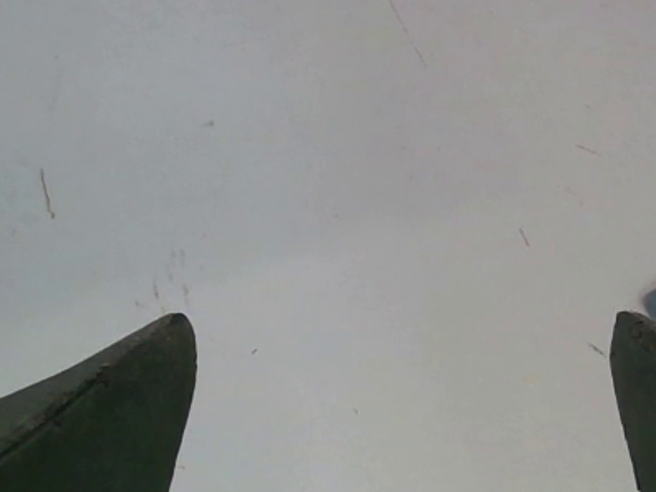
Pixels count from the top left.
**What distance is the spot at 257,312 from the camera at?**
0.351 m.

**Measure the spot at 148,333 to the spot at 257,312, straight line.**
0.220 m.

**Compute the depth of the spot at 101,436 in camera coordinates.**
0.108 m.

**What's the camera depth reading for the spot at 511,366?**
0.356 m.

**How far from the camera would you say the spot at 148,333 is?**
0.132 m.

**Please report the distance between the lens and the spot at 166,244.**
0.355 m.

